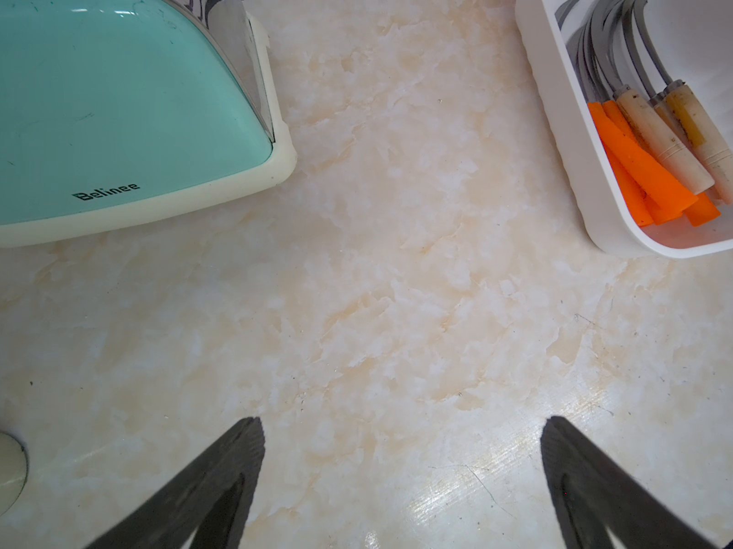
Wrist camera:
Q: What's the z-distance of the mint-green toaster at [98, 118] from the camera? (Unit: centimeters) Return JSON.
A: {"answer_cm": 19.7}
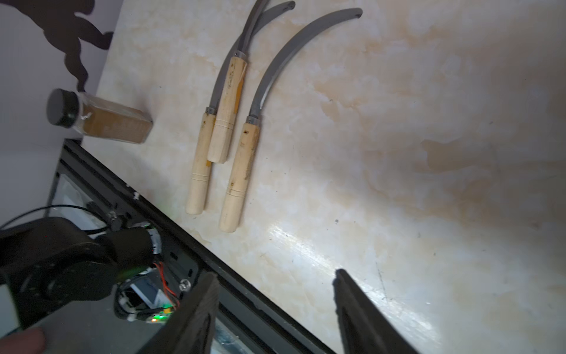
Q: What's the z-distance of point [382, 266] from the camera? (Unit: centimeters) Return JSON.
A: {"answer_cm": 19.8}
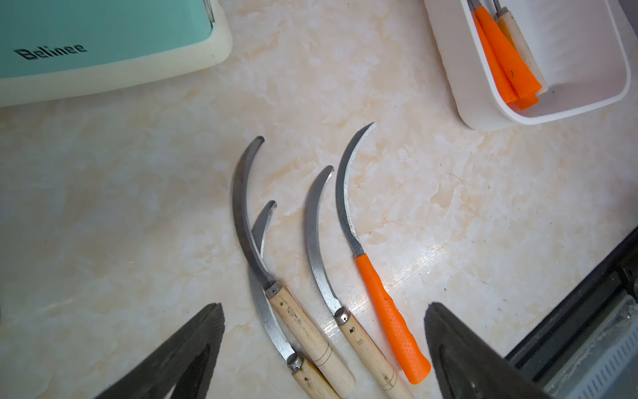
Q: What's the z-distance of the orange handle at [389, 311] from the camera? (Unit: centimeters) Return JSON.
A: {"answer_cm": 26.0}
